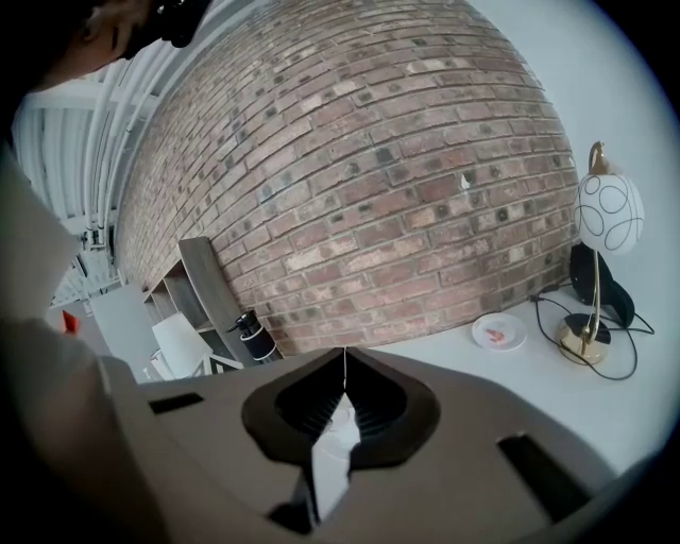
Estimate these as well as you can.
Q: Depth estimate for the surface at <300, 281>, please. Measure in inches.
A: About 19.1 inches from the camera.
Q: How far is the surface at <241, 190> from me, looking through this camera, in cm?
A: The depth is 43.7 centimeters.
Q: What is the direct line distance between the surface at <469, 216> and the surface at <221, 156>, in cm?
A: approx 79.6 centimeters
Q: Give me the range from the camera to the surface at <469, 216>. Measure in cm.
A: It's about 33.4 centimeters away.
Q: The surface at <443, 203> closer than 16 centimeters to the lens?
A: no
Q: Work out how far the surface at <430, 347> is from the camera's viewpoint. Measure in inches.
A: I'd say 15.7 inches.
